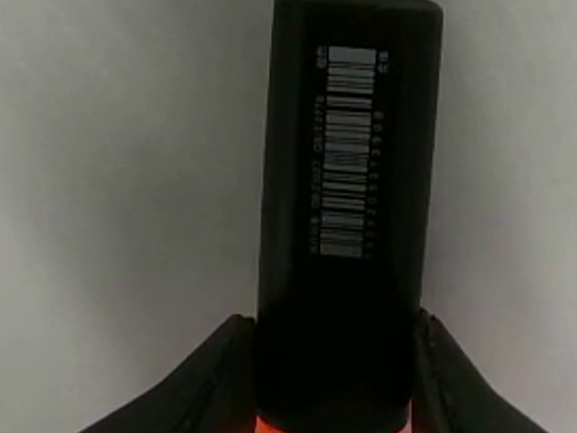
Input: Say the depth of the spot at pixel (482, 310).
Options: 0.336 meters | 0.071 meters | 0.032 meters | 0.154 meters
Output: 0.154 meters
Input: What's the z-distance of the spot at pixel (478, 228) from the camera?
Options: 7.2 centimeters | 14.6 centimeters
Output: 14.6 centimeters
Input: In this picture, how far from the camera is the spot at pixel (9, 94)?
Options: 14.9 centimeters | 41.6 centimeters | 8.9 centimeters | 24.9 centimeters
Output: 14.9 centimeters
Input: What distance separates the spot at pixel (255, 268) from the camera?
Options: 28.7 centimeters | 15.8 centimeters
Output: 15.8 centimeters
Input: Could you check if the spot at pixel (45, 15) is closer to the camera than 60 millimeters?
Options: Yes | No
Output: No
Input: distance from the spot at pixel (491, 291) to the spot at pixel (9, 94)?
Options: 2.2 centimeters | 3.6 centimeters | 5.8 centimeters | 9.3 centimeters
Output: 9.3 centimeters
